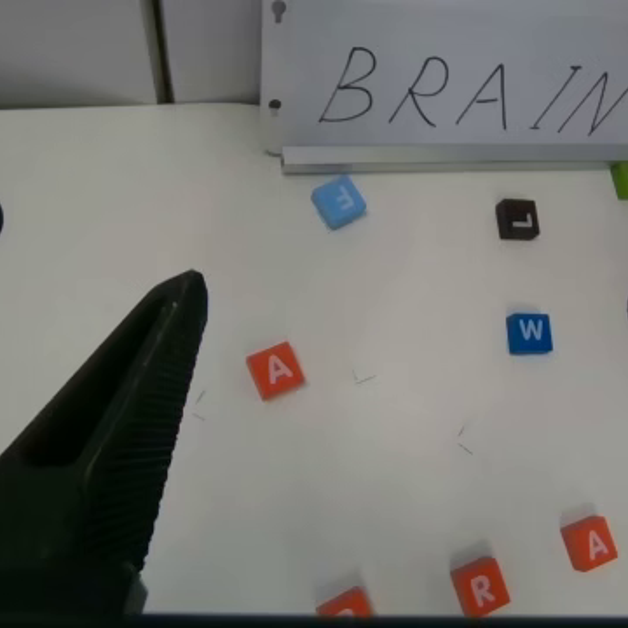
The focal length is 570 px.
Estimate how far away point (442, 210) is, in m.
0.455
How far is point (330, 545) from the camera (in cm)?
36.5
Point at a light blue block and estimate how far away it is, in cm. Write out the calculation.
Position in the image: (335, 197)
Edge pixels: (329, 183), (349, 222)
Apparent size = √((349 - 329)² + (222 - 183)²) = 44 px
True size ≈ 3.2 cm
Depth = focal length · true size / apparent size = 570 · 3.2 / 44 = 41.5 cm
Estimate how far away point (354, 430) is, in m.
0.390
